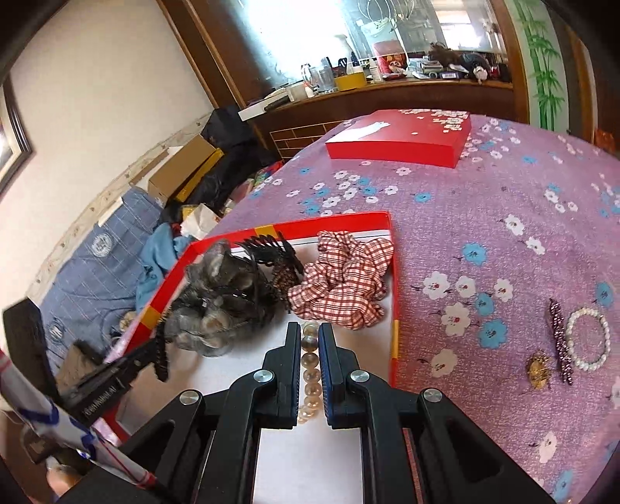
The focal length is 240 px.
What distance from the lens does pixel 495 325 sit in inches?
5.03

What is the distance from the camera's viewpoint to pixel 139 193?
1.002 metres

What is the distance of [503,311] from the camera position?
131 mm

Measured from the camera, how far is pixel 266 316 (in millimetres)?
182

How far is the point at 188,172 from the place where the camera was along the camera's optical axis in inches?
35.78

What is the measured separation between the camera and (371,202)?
27.7 cm

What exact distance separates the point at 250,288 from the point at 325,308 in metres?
0.064

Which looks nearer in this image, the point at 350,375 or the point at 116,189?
the point at 350,375

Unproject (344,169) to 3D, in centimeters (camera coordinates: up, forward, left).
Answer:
(16.2, 36.7, -6.4)

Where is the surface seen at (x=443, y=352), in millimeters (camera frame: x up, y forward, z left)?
(-58, 135, -93)

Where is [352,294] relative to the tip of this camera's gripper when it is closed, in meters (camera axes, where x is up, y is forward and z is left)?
(0.019, 0.024, -0.030)

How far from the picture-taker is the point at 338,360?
0.299 feet

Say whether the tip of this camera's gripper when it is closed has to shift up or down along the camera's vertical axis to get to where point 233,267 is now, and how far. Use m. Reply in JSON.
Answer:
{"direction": "up", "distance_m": 0.036}

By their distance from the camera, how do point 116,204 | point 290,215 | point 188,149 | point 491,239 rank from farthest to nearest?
point 116,204 > point 188,149 > point 290,215 > point 491,239

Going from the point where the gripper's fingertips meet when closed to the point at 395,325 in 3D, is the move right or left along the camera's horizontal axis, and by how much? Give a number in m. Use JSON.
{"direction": "right", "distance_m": 0.053}

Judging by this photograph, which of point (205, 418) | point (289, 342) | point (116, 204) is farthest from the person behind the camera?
point (116, 204)

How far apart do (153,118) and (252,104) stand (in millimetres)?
733

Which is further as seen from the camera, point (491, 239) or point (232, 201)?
point (232, 201)

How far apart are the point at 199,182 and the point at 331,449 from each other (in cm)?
109.9

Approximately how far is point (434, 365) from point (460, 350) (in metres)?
0.022

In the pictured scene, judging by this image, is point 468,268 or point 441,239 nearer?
point 468,268

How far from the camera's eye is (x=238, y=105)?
105.6 cm

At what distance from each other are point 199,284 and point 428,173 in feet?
1.030

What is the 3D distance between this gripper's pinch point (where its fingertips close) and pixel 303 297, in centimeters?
4.1

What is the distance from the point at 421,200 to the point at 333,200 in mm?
119

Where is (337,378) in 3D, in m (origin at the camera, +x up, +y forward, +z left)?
(-0.041, 0.080, -0.012)

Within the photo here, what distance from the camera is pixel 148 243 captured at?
926mm
